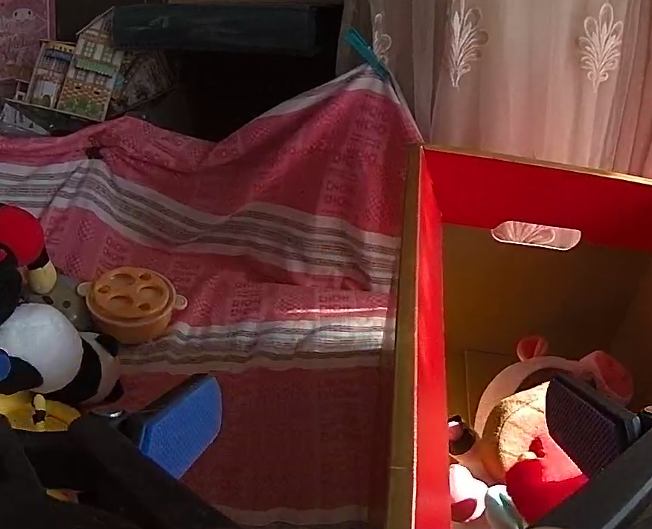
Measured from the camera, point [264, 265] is 74 cm away.
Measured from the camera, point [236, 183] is 72 cm away.
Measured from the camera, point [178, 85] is 89 cm away.
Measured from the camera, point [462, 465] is 37 cm away.
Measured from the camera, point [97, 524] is 6 cm away.
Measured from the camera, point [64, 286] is 61 cm away.
